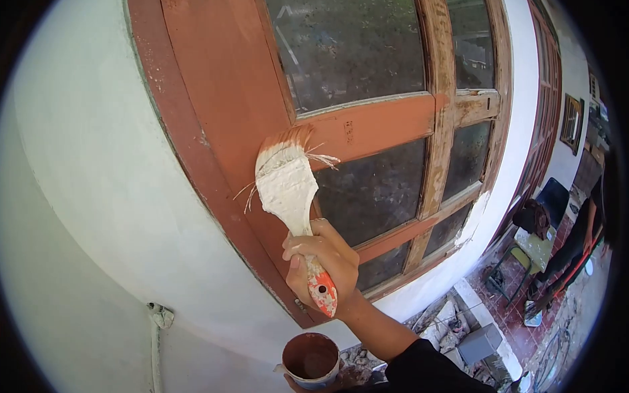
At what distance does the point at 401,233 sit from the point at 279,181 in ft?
1.13

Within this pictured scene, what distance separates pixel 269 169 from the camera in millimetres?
223

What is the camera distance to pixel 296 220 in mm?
203

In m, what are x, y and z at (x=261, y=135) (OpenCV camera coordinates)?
(-0.059, -0.069, 0.219)

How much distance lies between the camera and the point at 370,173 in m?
0.32

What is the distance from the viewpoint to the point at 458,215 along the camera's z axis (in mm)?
534

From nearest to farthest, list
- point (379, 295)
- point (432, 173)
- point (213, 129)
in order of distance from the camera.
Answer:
point (213, 129)
point (432, 173)
point (379, 295)

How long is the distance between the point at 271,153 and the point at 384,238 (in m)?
0.31

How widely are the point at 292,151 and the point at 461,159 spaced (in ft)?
1.35

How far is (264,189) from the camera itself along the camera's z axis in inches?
8.63

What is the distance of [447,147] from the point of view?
33.1 centimetres

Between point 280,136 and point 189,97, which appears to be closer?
point 189,97

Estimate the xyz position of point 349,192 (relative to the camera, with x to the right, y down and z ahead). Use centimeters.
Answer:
(5.6, -0.6, 33.0)

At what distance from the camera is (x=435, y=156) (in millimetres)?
332

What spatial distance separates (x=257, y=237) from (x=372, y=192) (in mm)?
205

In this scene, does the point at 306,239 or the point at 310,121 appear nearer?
the point at 306,239

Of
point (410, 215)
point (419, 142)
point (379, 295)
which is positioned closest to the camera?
point (419, 142)

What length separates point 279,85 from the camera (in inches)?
7.64

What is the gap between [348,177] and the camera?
31.5 centimetres

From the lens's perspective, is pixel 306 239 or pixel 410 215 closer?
pixel 306 239

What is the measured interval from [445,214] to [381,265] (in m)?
0.22

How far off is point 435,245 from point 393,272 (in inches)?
6.86

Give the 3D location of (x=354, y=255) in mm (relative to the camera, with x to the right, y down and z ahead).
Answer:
(44, 64, 214)
